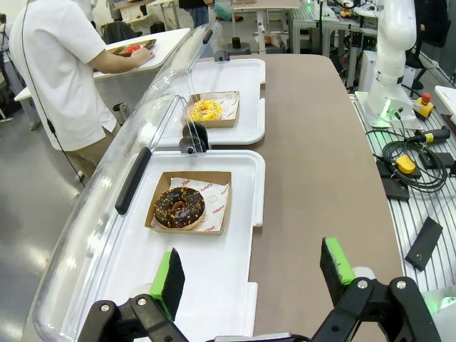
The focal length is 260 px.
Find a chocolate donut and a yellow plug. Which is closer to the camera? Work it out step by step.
Chocolate donut: pixel (179, 206), depth ~ 45.2 cm
Yellow plug: pixel (404, 163), depth ~ 63.3 cm
Compare the depths: 45.2 < 63.3
Closer: chocolate donut
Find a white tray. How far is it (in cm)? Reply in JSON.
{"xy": [217, 306], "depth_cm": 35.2}
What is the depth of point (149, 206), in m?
0.458
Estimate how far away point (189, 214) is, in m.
0.439
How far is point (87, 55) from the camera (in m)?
0.671
